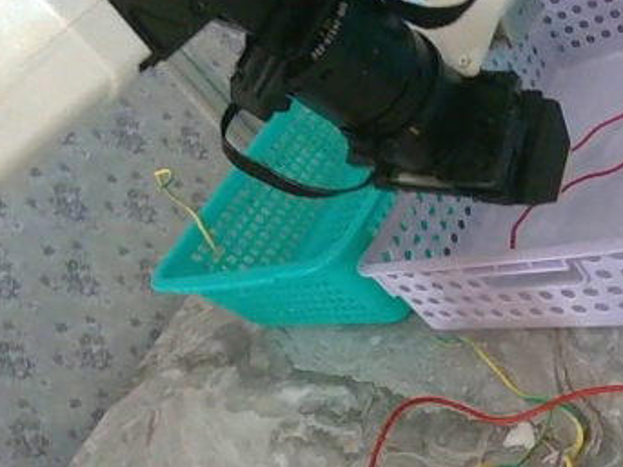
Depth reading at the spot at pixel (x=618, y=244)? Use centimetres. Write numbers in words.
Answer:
Thirty-three centimetres
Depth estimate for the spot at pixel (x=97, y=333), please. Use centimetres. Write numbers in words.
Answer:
Eighty-five centimetres
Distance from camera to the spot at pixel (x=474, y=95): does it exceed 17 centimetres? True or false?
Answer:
True
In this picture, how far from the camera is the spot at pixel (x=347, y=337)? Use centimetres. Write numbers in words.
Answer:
Fifty-eight centimetres
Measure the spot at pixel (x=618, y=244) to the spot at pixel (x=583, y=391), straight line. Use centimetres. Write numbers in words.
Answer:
Ten centimetres
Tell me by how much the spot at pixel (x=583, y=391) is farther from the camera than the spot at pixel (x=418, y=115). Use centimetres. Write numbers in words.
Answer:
Six centimetres
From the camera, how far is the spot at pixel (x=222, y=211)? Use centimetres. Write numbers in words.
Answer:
Seventy centimetres
